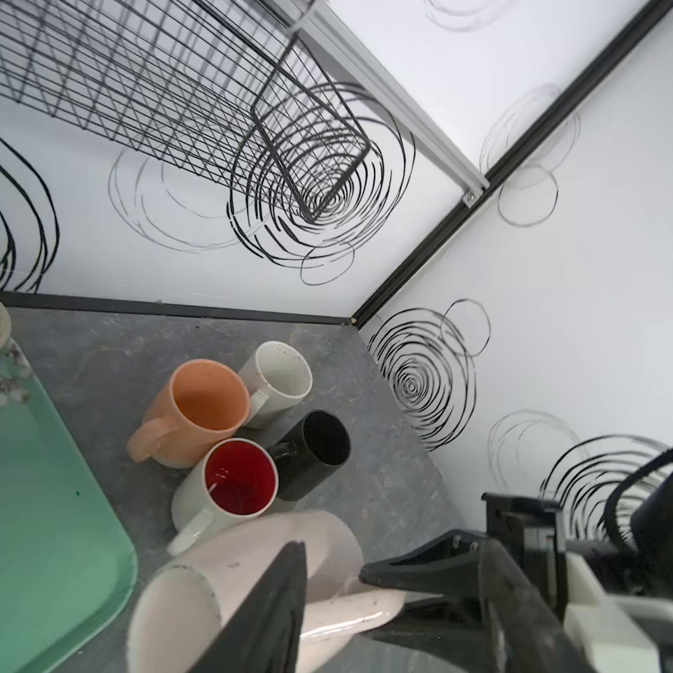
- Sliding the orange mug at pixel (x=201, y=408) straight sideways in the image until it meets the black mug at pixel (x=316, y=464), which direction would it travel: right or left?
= right
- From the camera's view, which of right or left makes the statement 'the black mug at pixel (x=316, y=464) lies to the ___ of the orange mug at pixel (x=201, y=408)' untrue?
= left
